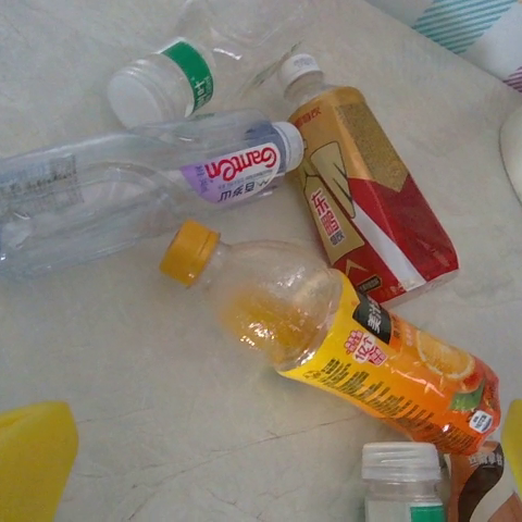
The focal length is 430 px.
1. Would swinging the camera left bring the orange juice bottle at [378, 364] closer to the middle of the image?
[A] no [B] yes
[A] no
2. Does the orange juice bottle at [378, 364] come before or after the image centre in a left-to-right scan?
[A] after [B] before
[A] after
